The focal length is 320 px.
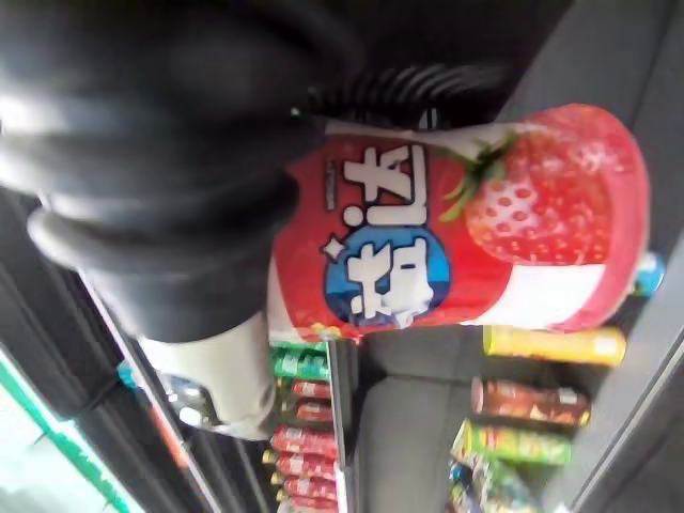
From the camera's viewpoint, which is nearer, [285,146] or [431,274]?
[285,146]

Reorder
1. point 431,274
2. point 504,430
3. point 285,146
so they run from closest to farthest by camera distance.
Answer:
1. point 285,146
2. point 431,274
3. point 504,430

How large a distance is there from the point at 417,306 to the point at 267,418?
0.053 meters

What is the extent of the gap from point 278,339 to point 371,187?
4.7cm

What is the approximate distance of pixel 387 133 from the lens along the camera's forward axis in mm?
80

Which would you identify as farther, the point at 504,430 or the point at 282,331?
the point at 504,430

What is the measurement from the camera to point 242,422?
3.42 inches

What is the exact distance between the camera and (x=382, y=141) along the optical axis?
7.9 centimetres

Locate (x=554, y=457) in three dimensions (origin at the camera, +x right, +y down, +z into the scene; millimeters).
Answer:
(435, 376, 635)

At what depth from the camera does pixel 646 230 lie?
0.073m

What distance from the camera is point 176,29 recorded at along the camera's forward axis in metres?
0.040

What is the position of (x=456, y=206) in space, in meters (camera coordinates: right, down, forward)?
(0.030, -0.015, 0.078)

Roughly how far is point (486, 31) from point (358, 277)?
63 mm

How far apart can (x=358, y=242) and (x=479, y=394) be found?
64.6cm

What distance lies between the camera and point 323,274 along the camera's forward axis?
7.9cm

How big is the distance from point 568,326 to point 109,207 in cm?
10.8

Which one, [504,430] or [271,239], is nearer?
[271,239]

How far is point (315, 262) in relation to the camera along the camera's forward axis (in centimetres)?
7.9

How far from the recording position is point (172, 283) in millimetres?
61

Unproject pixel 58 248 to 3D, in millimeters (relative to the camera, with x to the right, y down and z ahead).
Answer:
(-47, -3, 54)

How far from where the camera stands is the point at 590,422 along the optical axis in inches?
22.79

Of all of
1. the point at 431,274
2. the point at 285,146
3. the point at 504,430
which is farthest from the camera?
the point at 504,430

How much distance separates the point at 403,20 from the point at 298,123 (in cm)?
3.3
